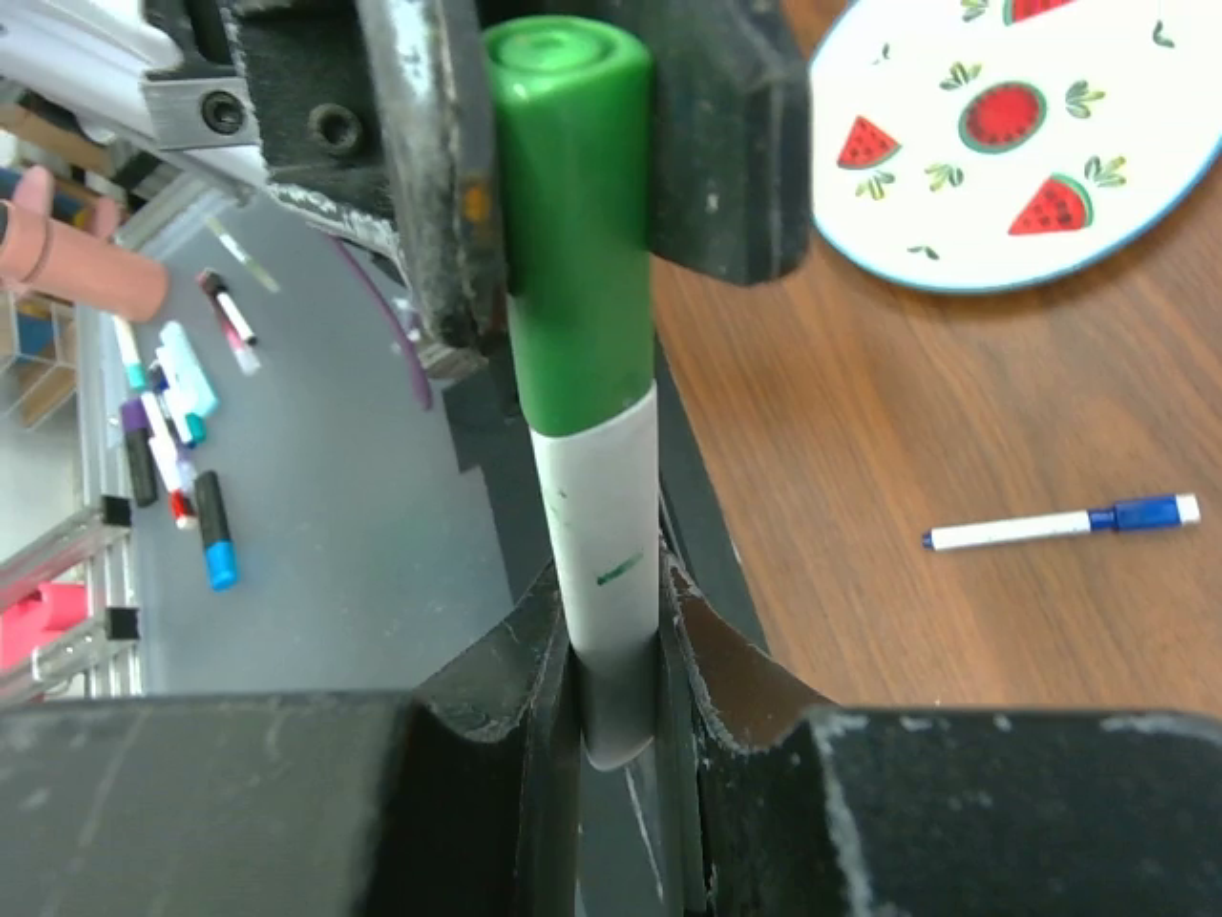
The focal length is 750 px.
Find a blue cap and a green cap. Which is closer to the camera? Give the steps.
Blue cap: pixel (218, 554), depth ≈ 60.7 cm
Green cap: pixel (569, 77), depth ≈ 5.3 cm
Compare the depths: 5.3 < 60.7
Answer: green cap
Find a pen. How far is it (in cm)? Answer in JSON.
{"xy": [1173, 511], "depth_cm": 31.5}
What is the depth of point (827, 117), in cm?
42.5
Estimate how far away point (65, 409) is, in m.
2.118
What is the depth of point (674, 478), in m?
0.445
